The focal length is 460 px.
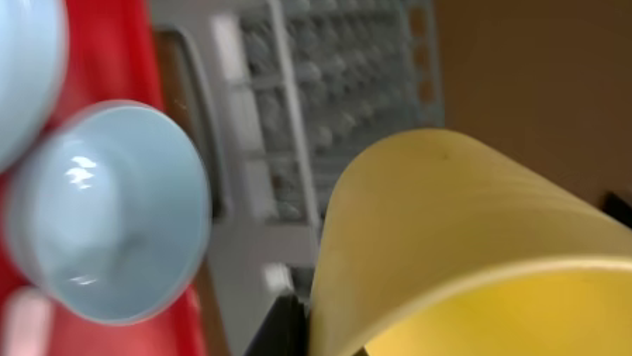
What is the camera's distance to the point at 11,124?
0.729 feet

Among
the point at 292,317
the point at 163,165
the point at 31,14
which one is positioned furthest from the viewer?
the point at 163,165

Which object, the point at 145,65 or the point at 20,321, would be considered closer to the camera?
the point at 20,321

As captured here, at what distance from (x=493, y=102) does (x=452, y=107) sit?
0.220 ft

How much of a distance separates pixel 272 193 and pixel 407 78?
40.1 cm

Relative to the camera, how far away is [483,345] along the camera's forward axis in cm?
11.4

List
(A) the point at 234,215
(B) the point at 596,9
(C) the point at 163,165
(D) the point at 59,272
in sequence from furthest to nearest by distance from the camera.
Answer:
(B) the point at 596,9 > (A) the point at 234,215 > (C) the point at 163,165 > (D) the point at 59,272

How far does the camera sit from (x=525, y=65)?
28.77 inches

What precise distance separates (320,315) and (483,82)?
0.767m

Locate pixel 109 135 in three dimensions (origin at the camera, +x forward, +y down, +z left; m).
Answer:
(0.273, -0.026, 0.125)

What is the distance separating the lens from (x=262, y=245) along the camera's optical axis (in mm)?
352

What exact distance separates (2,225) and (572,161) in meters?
0.780

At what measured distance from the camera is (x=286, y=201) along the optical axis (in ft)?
1.099

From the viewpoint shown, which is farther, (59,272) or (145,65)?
(145,65)

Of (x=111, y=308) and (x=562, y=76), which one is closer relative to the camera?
(x=111, y=308)

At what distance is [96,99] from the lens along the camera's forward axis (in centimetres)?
28.0

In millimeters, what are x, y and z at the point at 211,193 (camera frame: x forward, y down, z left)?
(357, 12, 81)

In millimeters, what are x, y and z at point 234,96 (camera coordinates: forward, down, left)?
(318, -58, 57)

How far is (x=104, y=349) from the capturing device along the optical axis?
0.285 m

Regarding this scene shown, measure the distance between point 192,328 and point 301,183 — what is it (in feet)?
0.441

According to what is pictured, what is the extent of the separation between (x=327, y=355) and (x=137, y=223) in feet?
0.845

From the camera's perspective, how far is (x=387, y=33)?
0.598 m

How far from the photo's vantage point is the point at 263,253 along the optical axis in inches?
13.95
